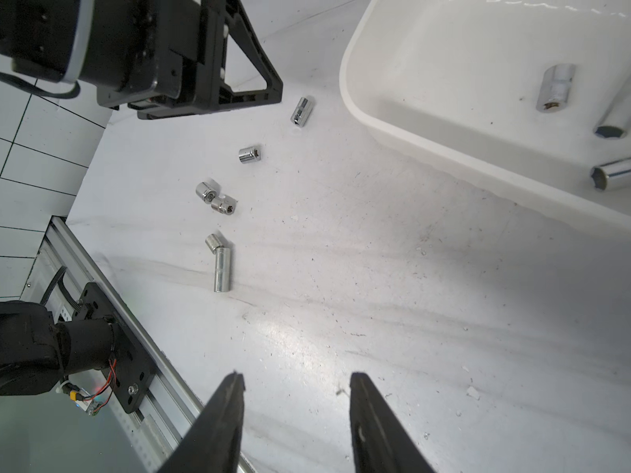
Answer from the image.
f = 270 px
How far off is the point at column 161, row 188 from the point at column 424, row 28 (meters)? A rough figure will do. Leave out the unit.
0.38
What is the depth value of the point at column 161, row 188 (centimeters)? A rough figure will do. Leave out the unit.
38
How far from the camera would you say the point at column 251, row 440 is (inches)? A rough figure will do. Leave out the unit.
11
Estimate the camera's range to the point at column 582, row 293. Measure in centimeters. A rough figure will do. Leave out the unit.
19
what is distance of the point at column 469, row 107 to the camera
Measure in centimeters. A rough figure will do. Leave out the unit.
23
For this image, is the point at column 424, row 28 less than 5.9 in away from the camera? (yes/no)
No
